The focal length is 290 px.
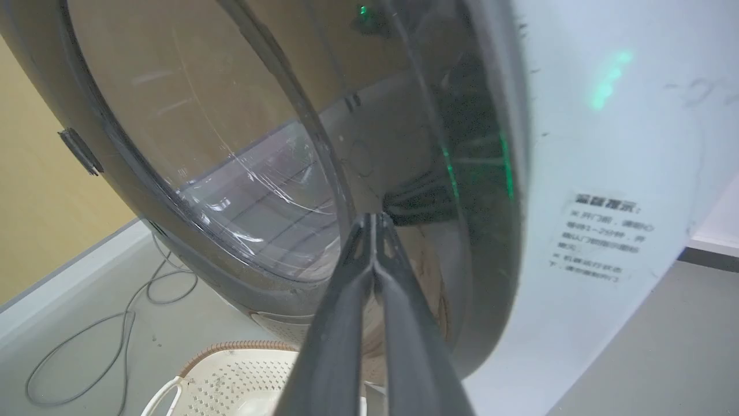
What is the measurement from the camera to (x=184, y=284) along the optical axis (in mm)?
778

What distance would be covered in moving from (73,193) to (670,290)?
1.515 m

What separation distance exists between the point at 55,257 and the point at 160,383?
564 mm

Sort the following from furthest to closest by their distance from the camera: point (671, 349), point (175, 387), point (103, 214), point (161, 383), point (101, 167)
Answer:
1. point (103, 214)
2. point (161, 383)
3. point (671, 349)
4. point (175, 387)
5. point (101, 167)

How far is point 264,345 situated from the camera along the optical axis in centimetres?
44.7

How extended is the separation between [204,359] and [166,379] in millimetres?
249

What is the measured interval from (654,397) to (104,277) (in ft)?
4.504

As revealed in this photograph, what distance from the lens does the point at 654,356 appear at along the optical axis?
46.9 cm

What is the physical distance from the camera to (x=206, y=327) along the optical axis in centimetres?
66.3

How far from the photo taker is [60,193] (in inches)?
29.76

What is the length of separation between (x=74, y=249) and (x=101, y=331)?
0.985 feet

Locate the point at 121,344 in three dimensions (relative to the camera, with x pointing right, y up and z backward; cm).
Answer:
(-60.8, -33.6, -66.0)

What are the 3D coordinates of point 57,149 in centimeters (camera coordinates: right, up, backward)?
(-86.5, 16.0, -73.1)

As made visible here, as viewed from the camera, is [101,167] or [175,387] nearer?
[101,167]

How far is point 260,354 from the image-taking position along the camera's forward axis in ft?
1.505

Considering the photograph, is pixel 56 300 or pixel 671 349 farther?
pixel 56 300

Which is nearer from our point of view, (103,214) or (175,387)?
(175,387)

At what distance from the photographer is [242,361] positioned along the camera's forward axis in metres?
0.473

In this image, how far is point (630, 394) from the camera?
0.438 meters

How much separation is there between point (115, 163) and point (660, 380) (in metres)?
0.872

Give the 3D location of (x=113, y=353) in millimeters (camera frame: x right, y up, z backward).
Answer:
(-615, -351, -643)

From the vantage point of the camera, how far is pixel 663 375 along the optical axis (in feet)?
1.465

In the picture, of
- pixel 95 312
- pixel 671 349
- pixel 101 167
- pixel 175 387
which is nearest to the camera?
pixel 101 167
